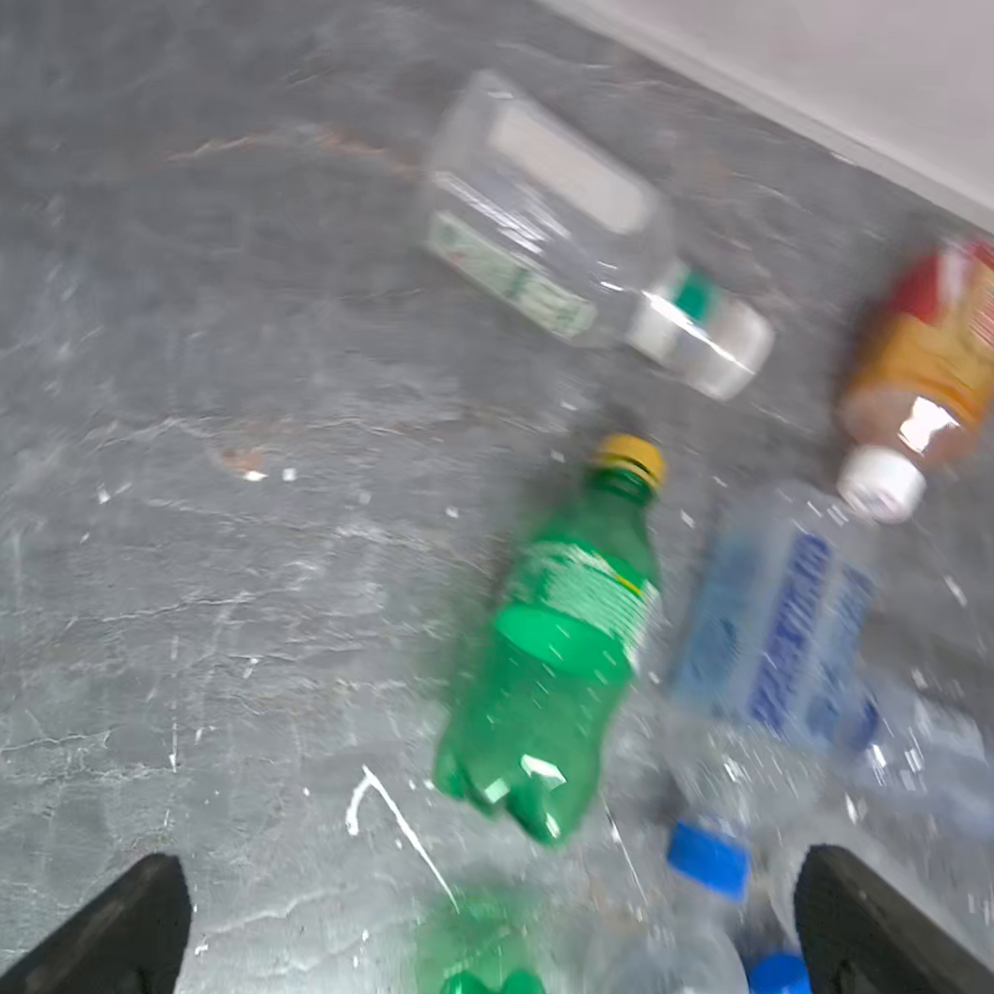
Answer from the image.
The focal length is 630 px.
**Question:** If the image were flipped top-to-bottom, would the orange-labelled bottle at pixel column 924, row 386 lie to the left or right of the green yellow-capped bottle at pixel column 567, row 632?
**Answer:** right

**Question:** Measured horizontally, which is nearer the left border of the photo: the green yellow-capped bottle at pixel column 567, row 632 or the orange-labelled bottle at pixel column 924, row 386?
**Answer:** the green yellow-capped bottle

